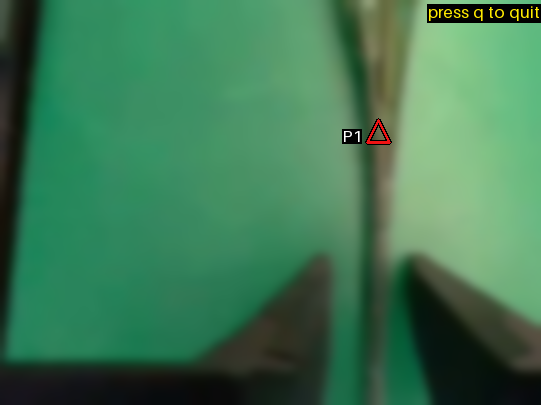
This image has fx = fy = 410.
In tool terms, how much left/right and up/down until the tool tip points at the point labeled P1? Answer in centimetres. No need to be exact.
Right: 0 cm, then up: 4 cm
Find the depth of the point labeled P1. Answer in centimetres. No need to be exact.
10 cm
